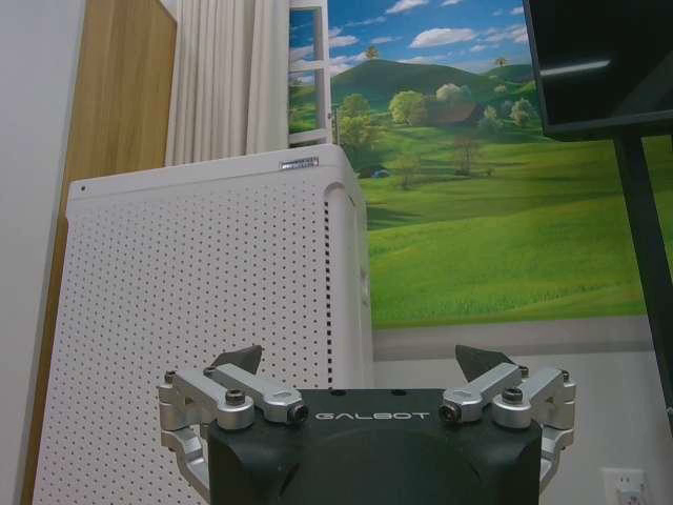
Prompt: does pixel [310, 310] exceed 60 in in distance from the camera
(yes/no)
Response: no

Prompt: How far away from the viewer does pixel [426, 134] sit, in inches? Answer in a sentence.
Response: The distance from the camera to pixel [426, 134] is 47.9 in.

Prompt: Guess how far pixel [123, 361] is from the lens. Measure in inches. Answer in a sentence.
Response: The distance between the lens and pixel [123, 361] is 27.5 in.

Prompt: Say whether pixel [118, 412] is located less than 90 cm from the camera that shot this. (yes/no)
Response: yes

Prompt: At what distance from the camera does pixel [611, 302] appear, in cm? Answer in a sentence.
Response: Pixel [611, 302] lies at roughly 100.4 cm from the camera.

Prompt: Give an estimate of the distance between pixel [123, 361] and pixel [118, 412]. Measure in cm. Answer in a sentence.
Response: Between pixel [123, 361] and pixel [118, 412], the distance is 8.3 cm.

